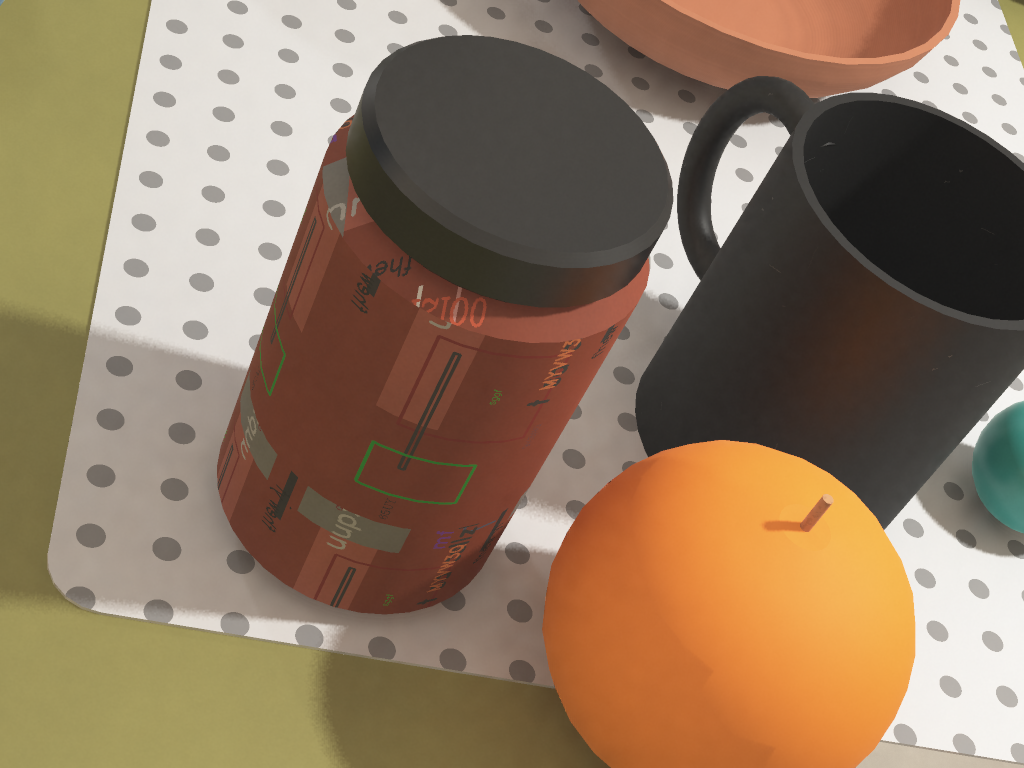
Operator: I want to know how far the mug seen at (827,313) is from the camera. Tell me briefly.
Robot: Approximately 15.5 in.
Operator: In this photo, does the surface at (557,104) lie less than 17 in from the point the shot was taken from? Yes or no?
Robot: Yes.
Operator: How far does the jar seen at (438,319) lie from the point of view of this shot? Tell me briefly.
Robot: Its depth is about 12.3 in.
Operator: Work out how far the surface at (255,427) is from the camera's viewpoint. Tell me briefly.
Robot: I'd estimate 14.4 in.
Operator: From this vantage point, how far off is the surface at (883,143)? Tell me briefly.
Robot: I'd say 17.4 in.
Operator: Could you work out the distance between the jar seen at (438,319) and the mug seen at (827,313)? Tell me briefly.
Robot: About 4.7 in apart.
